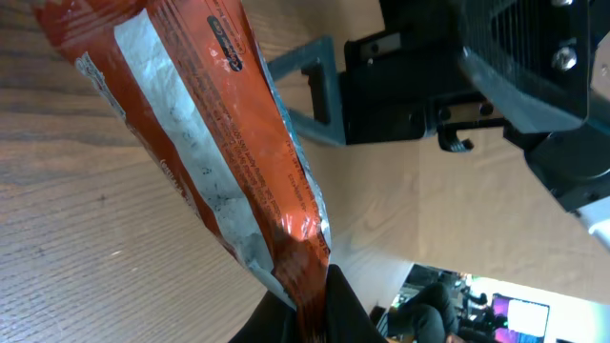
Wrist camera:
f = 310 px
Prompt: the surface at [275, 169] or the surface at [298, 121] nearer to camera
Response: surface at [275, 169]

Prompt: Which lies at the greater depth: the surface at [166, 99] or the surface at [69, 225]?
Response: surface at [69, 225]

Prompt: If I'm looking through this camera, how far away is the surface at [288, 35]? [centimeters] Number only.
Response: 32.8

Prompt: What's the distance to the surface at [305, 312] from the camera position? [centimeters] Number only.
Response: 7.2

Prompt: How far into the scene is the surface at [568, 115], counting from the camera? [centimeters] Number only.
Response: 10.5

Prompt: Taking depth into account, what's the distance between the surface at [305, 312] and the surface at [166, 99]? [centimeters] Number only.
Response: 5.6

